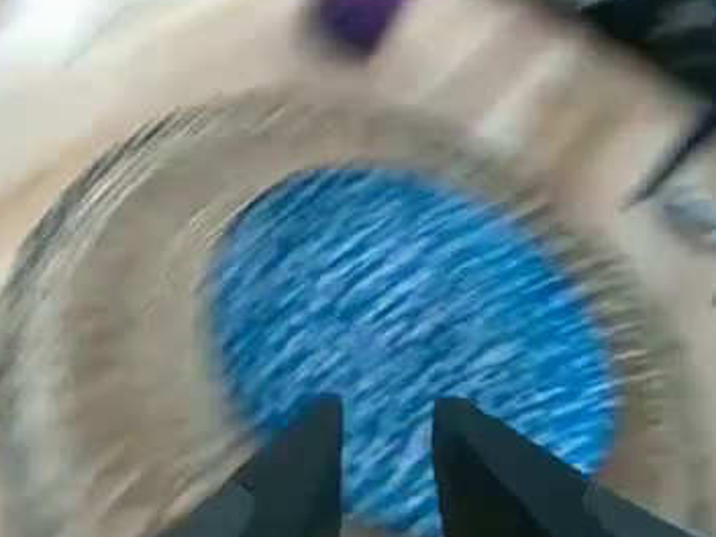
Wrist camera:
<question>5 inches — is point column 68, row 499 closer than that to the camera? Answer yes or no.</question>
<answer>no</answer>
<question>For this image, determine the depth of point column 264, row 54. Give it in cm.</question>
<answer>50.0</answer>
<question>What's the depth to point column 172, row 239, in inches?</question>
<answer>14.3</answer>
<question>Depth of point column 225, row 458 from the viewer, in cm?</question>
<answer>29.5</answer>
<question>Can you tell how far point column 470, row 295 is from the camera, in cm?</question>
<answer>37.8</answer>
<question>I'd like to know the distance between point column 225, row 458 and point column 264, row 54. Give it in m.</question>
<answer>0.320</answer>
